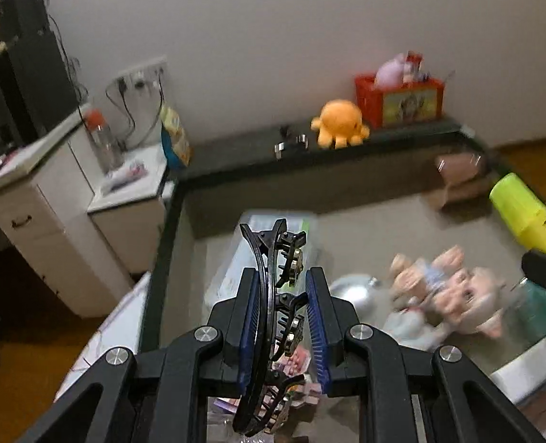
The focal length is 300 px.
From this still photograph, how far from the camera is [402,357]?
0.227 ft

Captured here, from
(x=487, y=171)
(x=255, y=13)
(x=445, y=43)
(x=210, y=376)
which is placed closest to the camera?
(x=210, y=376)

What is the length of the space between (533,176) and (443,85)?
940 mm

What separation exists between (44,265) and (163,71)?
86.3 centimetres

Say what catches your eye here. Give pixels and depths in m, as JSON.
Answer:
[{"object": "orange plush octopus", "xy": [340, 123], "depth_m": 0.907}]

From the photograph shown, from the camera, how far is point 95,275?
0.891m

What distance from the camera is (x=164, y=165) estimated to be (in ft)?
3.286

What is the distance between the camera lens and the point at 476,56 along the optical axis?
3.378 ft

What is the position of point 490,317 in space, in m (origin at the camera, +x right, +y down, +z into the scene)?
(0.119, 0.056, 0.124)

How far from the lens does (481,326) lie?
0.408 ft

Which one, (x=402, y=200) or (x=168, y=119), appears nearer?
(x=402, y=200)

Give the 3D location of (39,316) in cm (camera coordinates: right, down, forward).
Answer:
(-117.6, 50.4, 108.4)

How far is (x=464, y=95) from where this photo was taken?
116.2 centimetres

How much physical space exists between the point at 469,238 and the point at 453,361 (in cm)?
18.4

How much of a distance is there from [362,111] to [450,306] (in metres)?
1.138

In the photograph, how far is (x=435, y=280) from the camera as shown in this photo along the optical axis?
0.144m

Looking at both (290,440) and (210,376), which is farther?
(290,440)

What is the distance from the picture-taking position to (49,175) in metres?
0.712
